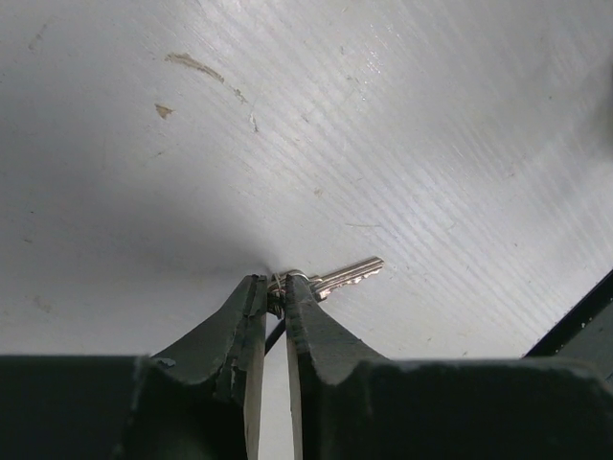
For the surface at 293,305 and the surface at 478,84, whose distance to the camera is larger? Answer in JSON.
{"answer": "surface at 478,84"}

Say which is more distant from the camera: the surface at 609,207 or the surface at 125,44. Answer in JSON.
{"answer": "surface at 609,207"}

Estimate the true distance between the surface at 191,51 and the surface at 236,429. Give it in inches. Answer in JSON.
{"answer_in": 3.9}

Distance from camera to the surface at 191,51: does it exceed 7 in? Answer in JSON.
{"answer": false}

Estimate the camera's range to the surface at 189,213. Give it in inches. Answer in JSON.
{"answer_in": 5.4}

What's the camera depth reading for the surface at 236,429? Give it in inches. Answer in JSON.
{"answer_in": 2.4}

